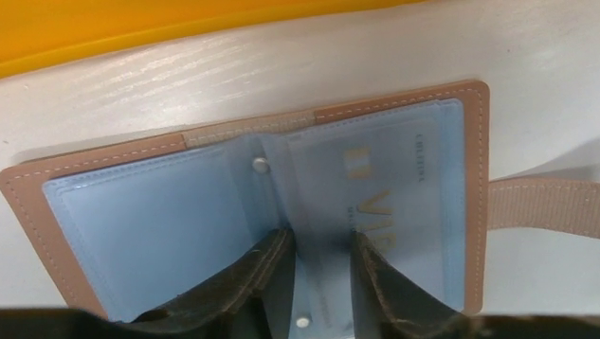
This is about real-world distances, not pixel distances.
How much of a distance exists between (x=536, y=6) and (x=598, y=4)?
0.070 feet

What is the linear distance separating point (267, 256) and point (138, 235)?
2.45 inches

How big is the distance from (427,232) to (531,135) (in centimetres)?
5.2

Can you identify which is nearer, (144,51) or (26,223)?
(144,51)

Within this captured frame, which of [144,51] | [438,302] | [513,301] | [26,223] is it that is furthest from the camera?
[513,301]

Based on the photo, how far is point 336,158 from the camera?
5.51 inches

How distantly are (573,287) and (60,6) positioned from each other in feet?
0.69

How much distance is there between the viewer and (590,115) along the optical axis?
0.463 ft

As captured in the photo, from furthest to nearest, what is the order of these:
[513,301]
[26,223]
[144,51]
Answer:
[513,301] → [26,223] → [144,51]

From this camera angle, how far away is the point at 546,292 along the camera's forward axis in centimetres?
17.5

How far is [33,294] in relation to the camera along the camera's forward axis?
0.16 meters

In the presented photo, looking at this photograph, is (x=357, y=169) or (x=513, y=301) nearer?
(x=357, y=169)

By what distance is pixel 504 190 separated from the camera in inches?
5.93

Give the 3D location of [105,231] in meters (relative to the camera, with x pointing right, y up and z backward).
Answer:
(-0.069, -0.022, -0.150)

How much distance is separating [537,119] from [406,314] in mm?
106

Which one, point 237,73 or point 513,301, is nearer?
point 237,73

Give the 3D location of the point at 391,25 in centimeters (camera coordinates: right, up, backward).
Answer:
(2.8, 4.4, -12.7)

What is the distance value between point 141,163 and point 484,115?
0.385 ft

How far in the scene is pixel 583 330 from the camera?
3.0 centimetres

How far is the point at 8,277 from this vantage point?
6.18 inches

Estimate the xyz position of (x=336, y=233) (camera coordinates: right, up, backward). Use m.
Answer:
(0.014, -0.024, -0.152)

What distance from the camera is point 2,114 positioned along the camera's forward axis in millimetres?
133

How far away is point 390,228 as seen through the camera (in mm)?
152
